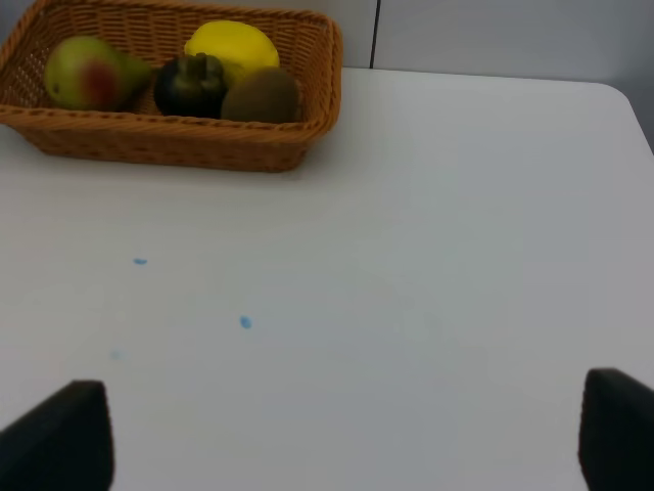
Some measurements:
Q: The brown kiwi located at (260, 96) — depth? Answer in a sentence.
A: The distance from the camera to the brown kiwi located at (260, 96) is 0.555m.
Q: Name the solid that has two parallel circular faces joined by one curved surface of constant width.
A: A cylinder
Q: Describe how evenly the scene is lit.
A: Fairly even, soft lighting
Q: Depth to the dark mangosteen located at (193, 85), please. Answer in a sentence.
A: The distance between the lens and the dark mangosteen located at (193, 85) is 0.557m.
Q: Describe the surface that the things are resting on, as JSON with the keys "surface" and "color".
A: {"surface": "table", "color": "white"}
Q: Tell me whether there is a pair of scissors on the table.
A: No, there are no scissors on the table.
Q: Camera-to-point located at (87, 72) range? Answer in a sentence.
A: The picture puts the point located at (87, 72) at a depth of 0.541m.
Q: In this picture, how far from the camera is the yellow lemon located at (234, 46)? Answer in a sentence.
A: The estimated depth of the yellow lemon located at (234, 46) from the camera is 0.595m.
